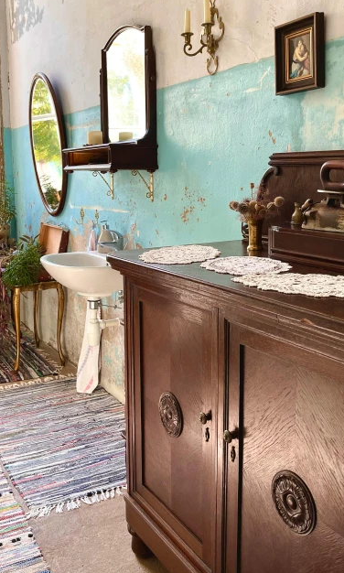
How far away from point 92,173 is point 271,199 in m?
1.90

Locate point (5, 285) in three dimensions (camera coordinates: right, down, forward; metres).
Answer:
(-1.29, -0.01, 4.43)

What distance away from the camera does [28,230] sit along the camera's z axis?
5.42 m

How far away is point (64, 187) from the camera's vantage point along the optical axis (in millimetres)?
4307

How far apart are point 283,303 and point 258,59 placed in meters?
1.32

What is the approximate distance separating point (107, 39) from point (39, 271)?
181cm

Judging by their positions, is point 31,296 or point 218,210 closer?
point 218,210

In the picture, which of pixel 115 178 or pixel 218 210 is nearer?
pixel 218 210

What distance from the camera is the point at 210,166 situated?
2563mm

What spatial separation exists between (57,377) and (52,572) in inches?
84.4

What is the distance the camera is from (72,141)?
4.16m

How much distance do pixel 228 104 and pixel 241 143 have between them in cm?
18

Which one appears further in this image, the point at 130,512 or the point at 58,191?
the point at 58,191

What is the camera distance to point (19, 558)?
2.28 metres

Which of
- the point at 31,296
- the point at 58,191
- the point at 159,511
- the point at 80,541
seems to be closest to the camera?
the point at 159,511

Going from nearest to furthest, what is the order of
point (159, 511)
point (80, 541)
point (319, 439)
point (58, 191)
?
point (319, 439), point (159, 511), point (80, 541), point (58, 191)

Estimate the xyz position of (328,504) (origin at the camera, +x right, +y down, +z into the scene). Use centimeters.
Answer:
(33, 45, 124)

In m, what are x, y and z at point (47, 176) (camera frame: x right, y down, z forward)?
(-1.03, -0.91, 4.68)

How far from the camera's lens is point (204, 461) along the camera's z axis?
66.6 inches

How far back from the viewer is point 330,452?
1.22 meters

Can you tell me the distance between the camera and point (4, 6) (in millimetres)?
5394

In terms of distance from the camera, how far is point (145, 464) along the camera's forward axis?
6.92ft

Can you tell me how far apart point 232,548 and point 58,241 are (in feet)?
10.4
